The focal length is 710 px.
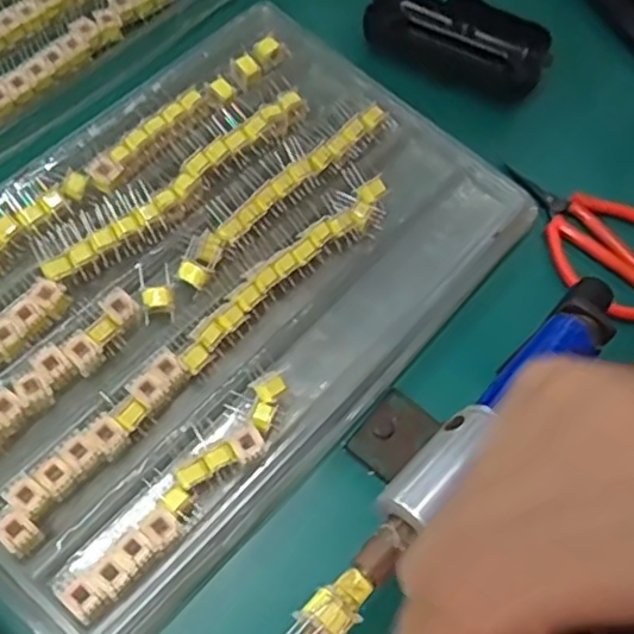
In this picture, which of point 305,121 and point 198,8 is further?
point 198,8

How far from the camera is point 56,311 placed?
33.0 centimetres

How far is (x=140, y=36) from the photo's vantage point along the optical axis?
1.442 feet

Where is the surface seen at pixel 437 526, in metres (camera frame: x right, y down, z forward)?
(0.025, 0.045, 0.148)

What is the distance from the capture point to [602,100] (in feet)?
1.711

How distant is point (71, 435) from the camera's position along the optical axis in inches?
11.76

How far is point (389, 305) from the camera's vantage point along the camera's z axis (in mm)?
370

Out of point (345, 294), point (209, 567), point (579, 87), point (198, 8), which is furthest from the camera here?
point (579, 87)

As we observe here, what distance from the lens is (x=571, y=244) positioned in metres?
0.420

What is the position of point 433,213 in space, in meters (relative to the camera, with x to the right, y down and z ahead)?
(0.062, -0.054, 0.397)

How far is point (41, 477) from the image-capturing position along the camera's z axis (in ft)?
0.945

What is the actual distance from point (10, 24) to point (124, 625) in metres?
0.342

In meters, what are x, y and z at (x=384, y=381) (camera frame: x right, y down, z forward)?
(0.033, 0.033, 0.356)

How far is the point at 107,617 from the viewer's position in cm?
27.1

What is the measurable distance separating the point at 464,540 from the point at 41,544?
0.695 feet

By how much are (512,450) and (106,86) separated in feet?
1.194

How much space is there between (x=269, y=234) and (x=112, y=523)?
162mm

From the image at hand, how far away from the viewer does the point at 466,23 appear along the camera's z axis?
0.472 meters

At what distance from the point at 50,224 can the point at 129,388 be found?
9.9 centimetres

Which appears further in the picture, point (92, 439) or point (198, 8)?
point (198, 8)

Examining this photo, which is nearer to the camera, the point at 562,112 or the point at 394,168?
the point at 394,168

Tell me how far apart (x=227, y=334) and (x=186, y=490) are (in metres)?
0.077

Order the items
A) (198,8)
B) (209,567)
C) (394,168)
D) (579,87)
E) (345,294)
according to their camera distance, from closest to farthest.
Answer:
(209,567), (345,294), (394,168), (198,8), (579,87)
